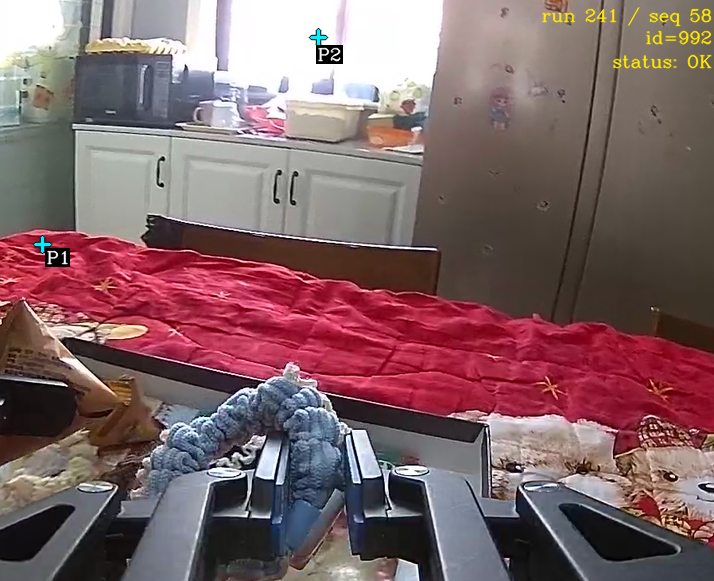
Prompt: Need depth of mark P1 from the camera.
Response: 0.72 m.

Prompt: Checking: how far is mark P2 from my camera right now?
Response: 2.24 m.

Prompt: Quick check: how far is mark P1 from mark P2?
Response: 1.82 m.

